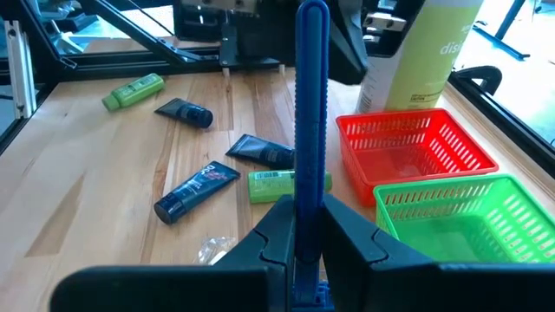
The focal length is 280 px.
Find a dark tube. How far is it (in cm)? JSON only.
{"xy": [217, 174], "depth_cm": 34.3}
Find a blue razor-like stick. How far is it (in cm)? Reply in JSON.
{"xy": [313, 13], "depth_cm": 7.7}
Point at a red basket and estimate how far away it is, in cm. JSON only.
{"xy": [403, 146], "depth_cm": 39.0}
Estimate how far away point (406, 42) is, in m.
0.310
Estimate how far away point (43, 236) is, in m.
0.291
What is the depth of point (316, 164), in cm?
8.8
